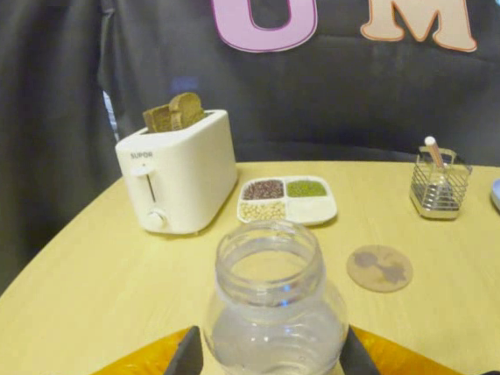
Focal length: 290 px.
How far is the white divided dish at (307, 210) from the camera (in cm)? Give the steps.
Real span ≈ 14.8 cm
Opposite edges: (237, 200), (334, 200)
Span in the image = 334 - 237 = 97 px
Depth = focal length × real span / span in the image = 290 × 14.8 / 97 = 44.2 cm
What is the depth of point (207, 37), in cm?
55.2
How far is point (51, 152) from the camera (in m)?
0.559
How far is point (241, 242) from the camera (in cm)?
10.8
